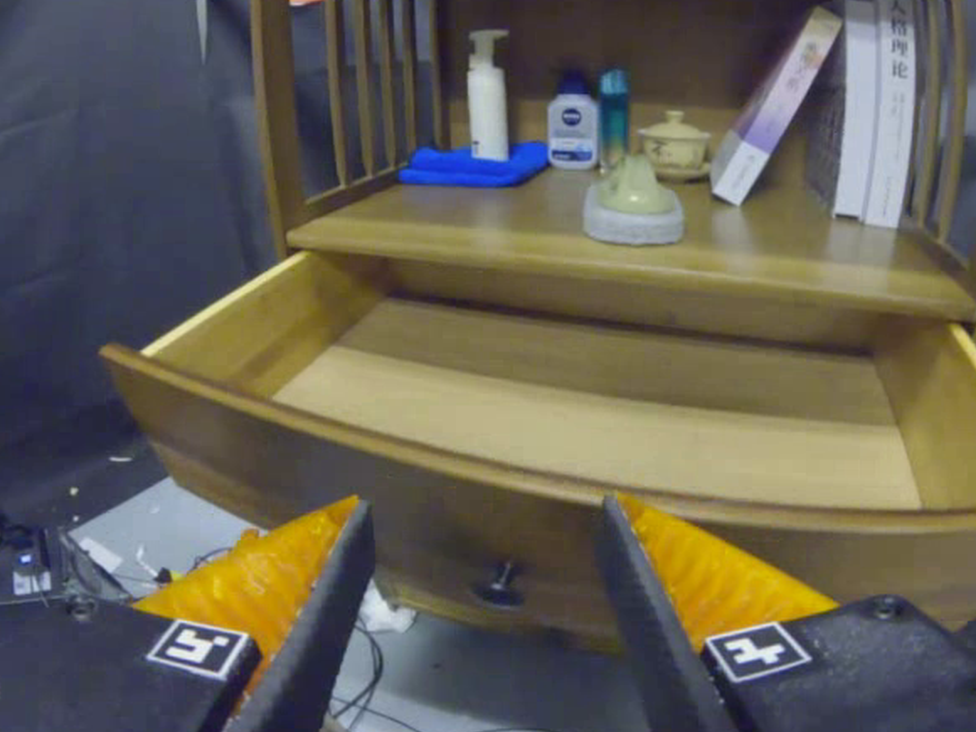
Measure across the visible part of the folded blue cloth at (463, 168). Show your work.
Actual span ≈ 17.7 cm
Opposite edges: (397, 172), (548, 163)
Span in the image = sqrt((548 - 397)^2 + (172 - 163)^2) = 151 px
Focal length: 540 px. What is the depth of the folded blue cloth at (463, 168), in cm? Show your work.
Distance = focal length * actual span / span in the image = 540 * 17.7 / 151 = 63.3 cm
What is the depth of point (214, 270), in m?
1.184
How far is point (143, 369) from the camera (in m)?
0.246
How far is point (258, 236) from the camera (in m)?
1.253
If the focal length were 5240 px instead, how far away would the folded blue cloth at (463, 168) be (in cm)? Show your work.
Distance = focal length * actual span / span in the image = 5240 * 17.7 / 151 = 614.2 cm
